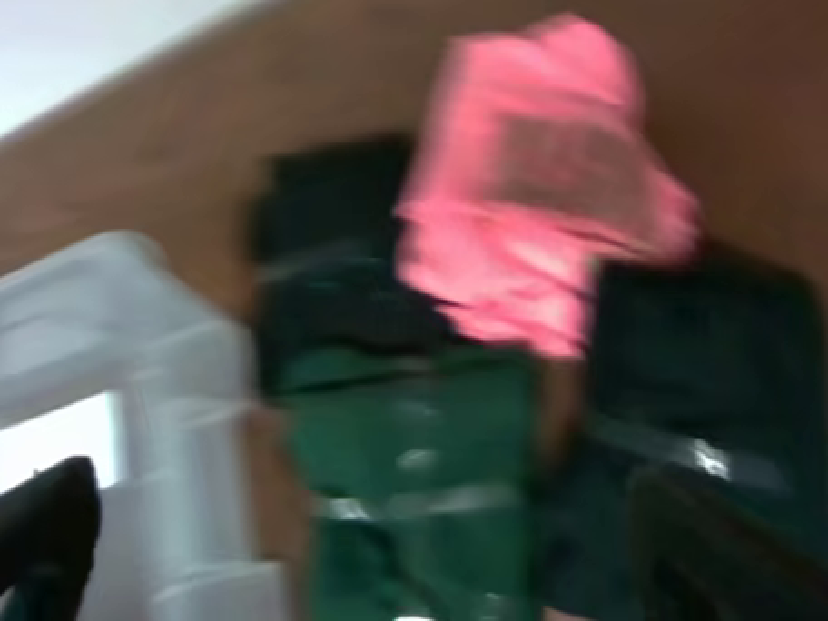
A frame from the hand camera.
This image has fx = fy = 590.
Counting only the direction the gripper points, the green garment at (409, 427) is ahead of the jaw tips by 18.9 centimeters.
In the photo, the green garment at (409, 427) is found to the right of the gripper.
The arm's lateral step to align the jaws with the black garment at (707, 384) is 17.0 centimeters right.
The fingertips would draw level with the black garment at (707, 384) after a forward move of 17.4 centimeters.
